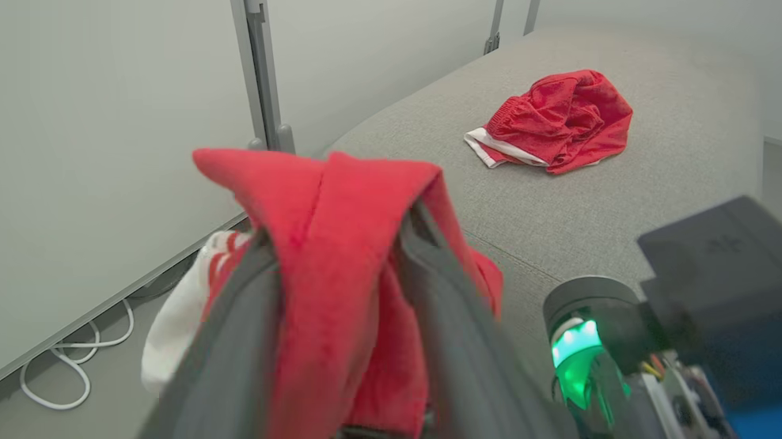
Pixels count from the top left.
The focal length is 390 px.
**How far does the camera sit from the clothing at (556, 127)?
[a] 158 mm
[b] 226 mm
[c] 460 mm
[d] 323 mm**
[c] 460 mm

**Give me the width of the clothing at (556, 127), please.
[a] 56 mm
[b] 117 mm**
[b] 117 mm

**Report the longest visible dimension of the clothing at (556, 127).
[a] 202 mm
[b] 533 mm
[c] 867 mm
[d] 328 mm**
[a] 202 mm

